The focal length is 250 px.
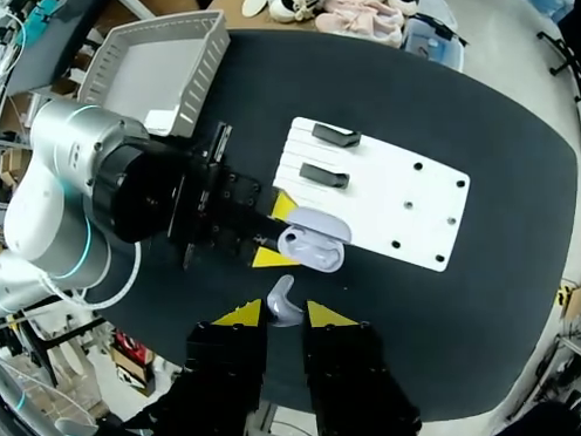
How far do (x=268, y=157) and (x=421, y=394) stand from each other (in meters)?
0.539

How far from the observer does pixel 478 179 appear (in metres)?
0.320

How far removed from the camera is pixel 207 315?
0.403 meters

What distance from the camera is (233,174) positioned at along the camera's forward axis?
0.188 metres

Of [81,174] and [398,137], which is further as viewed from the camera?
[398,137]

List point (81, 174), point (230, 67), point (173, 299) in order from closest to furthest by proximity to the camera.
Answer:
point (81, 174) < point (230, 67) < point (173, 299)

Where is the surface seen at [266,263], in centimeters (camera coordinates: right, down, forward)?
(-1.9, 3.6, 19.2)

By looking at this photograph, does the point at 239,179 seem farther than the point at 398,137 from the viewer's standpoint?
No

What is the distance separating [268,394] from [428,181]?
0.478 metres

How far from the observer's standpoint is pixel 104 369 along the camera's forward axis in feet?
4.643

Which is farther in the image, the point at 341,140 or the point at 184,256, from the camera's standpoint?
the point at 341,140

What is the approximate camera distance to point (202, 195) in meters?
0.189

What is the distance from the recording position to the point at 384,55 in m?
0.335

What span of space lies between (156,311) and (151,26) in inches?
23.59

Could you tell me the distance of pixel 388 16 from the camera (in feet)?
1.593

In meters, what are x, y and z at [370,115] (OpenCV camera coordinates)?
(0.125, -0.158, 0.346)

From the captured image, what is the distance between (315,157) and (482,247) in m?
0.321

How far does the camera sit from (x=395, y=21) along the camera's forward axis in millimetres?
467

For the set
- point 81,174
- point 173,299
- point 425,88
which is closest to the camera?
point 81,174

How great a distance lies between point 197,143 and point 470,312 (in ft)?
1.868

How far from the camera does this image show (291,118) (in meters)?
0.366

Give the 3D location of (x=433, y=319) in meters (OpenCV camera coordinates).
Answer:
(0.243, 0.173, 0.343)

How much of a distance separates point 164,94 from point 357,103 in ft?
1.206
